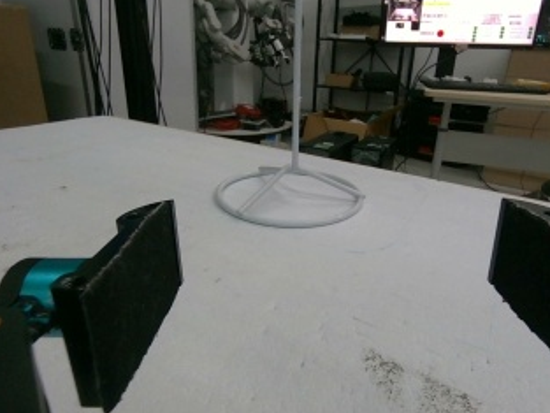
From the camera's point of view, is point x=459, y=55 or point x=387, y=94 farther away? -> point x=387, y=94
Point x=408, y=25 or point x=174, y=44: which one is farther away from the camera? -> point x=174, y=44
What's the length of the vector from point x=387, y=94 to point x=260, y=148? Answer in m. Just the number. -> 2.89
